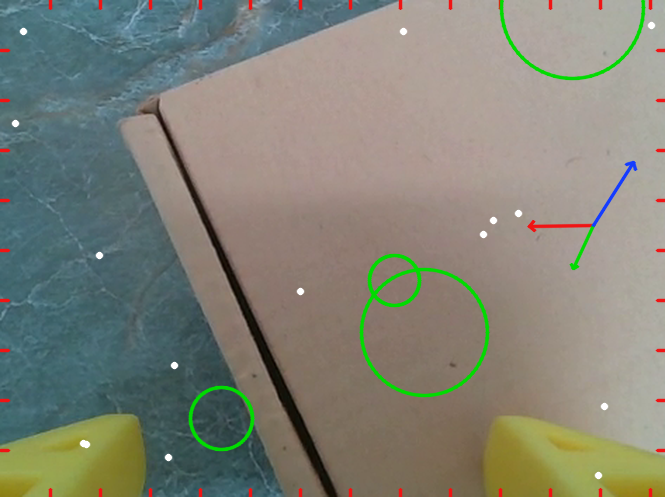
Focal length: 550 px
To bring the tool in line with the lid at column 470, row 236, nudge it right.
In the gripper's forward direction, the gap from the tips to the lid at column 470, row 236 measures 0.7 inches.
